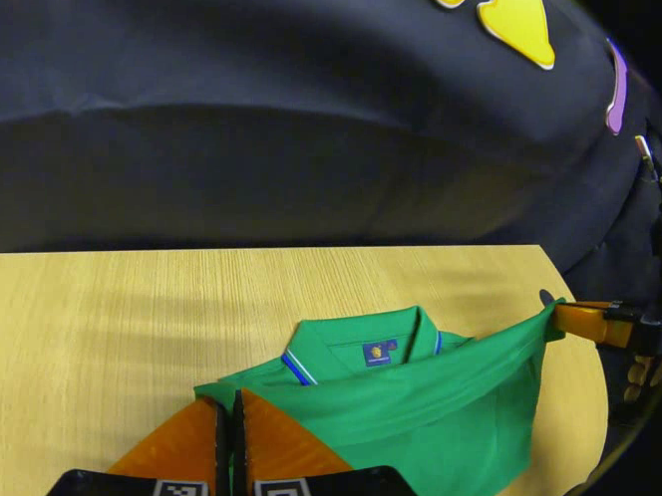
1. I'd like the distance from the camera to the table @ (77, 340).
(A) 98.3 centimetres
(B) 213.9 centimetres
(C) 45.2 centimetres
(D) 20.8 centimetres
(D) 20.8 centimetres
2. I'd like to know how much farther the shirt @ (417, 409) is than the point at (146, 89) from where the camera is.
(A) 6.6 centimetres
(B) 14.5 centimetres
(A) 6.6 centimetres
3. How much is the distance from the point at (157, 60) to the point at (216, 355)?
(A) 16.2 centimetres
(B) 27.9 centimetres
(C) 82.8 centimetres
(D) 48.1 centimetres
(B) 27.9 centimetres
4. How far off is the shirt @ (417, 409) from the point at (259, 41)?
(A) 35.9 centimetres
(B) 77.3 centimetres
(A) 35.9 centimetres
5. depth from camera for the point at (259, 41)
(A) 36.1 centimetres
(B) 18.6 centimetres
(B) 18.6 centimetres
6. What's farther from the viewpoint: the point at (123, 427) or the point at (216, 355)?
(A) the point at (123, 427)
(B) the point at (216, 355)
(B) the point at (216, 355)
7. Distance between the point at (186, 331) and the table @ (77, 340) please
(A) 2.5 centimetres
(B) 5.1 centimetres
(C) 10.7 centimetres
(D) 22.4 centimetres
(C) 10.7 centimetres
